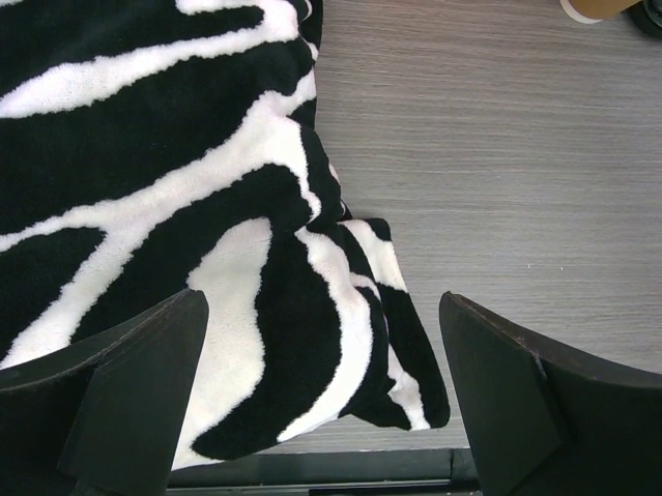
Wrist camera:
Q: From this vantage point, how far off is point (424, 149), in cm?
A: 37.6 cm
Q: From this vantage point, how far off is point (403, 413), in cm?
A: 35.4 cm
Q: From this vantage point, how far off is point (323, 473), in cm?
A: 37.6 cm
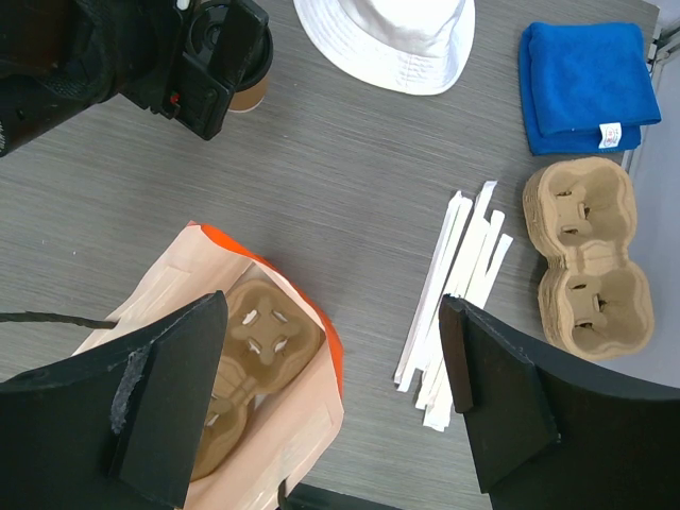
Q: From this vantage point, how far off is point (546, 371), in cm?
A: 8.0 cm
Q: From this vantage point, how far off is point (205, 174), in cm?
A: 47.3 cm
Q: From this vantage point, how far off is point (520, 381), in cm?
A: 8.8 cm
